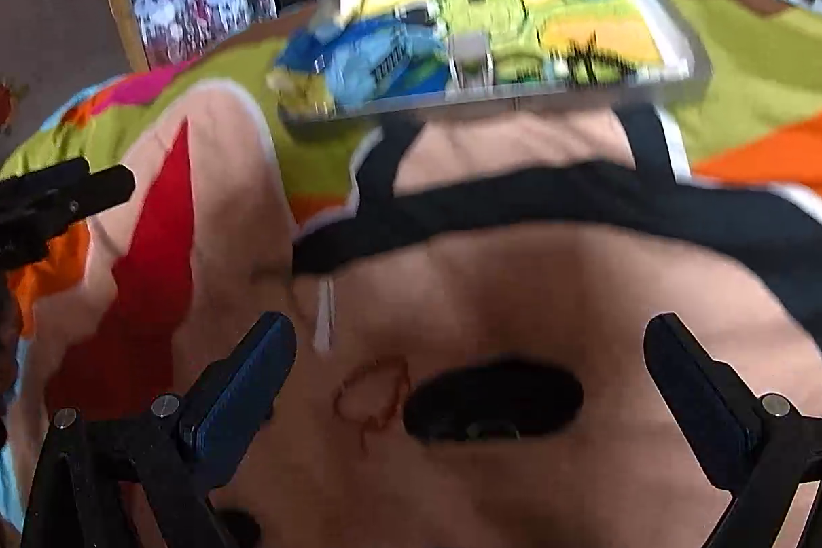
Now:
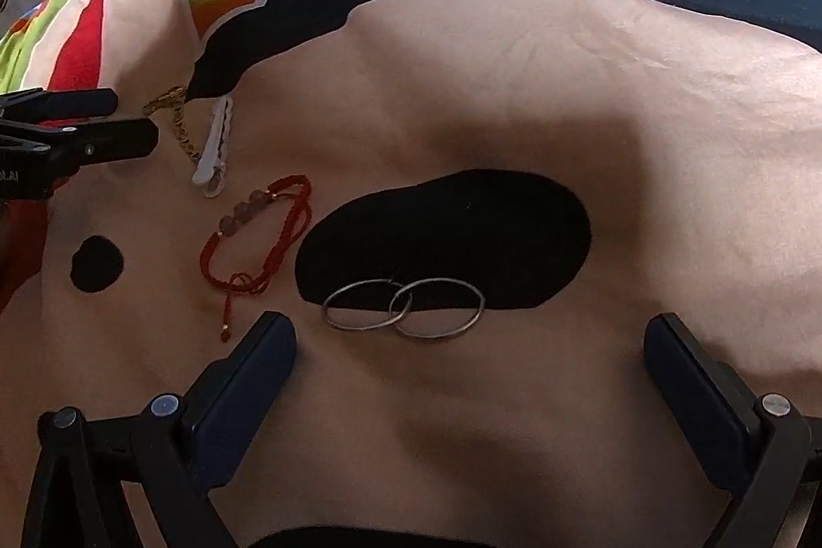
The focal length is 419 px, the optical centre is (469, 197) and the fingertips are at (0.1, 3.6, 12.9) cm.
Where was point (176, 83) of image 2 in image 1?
[277, 258]
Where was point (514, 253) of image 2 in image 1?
[535, 406]
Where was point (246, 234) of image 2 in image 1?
[363, 391]
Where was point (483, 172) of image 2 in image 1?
[518, 359]
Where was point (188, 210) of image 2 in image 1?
[311, 366]
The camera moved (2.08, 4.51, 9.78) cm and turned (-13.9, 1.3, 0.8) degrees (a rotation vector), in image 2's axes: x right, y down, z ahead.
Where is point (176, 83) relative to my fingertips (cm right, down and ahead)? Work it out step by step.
Same point in image 1: (277, 258)
Lens distortion: too large to triangulate
Depth by eye ≈ 20.0 cm
Right of the camera ≈ -17.7 cm
Down from the camera ≈ -6.9 cm
From the fingertips = (right, down, depth) − fingertips = (-17.7, -6.9, 20.0) − (0.1, 3.6, 12.9) = (-17.8, -10.5, 7.1) cm
Between the fingers? no
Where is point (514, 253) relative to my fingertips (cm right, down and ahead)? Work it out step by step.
Same point in image 1: (535, 406)
Lens distortion: too large to triangulate
Depth by eye ≈ 13.0 cm
Right of the camera = (x − centre x) × depth ÷ focal length = (514 − 469) × 13.0 ÷ 419 = 1.4 cm
Down from the camera = (y − centre y) × depth ÷ focal length = (253 − 197) × 13.0 ÷ 419 = 1.7 cm
From the fingertips = (right, down, depth) − fingertips = (1.4, 1.7, 13.0) − (0.1, 3.6, 12.9) = (1.3, -1.9, 0.1) cm
Between the fingers? maybe
